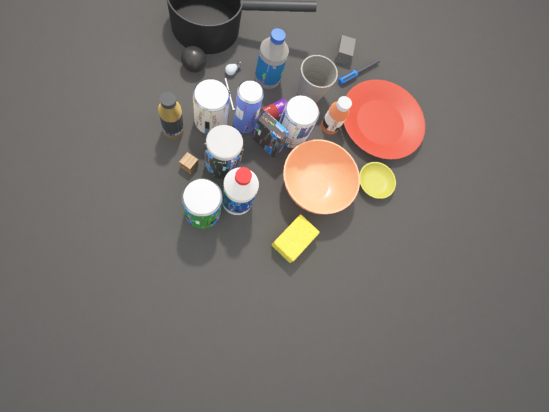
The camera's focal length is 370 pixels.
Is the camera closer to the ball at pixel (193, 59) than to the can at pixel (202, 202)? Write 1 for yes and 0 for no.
0
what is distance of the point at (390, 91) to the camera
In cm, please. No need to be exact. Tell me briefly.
93 centimetres from the camera.
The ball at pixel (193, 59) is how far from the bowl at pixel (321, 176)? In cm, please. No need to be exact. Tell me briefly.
About 39 centimetres, straight-line.
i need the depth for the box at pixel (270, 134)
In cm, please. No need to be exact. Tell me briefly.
Roughly 77 centimetres.
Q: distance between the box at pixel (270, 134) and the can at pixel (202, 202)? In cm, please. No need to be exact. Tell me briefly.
Just about 21 centimetres.
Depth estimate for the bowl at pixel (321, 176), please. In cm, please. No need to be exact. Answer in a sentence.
It's roughly 84 centimetres from the lens.
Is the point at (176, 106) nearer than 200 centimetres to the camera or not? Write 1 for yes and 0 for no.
1
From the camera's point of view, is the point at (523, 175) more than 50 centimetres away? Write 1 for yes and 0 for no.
1
